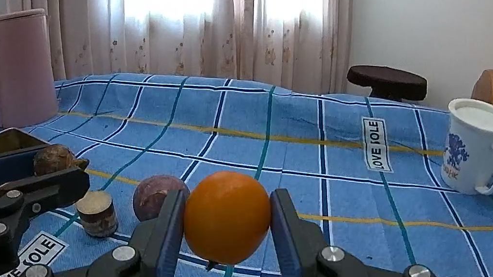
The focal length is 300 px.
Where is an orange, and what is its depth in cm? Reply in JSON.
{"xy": [228, 209], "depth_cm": 10.8}
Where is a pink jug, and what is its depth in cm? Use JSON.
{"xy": [23, 98], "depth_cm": 45.8}
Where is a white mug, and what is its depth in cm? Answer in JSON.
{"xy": [467, 163], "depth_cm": 26.1}
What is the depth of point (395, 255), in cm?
19.8
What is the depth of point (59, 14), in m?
0.989
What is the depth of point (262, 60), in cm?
176.5
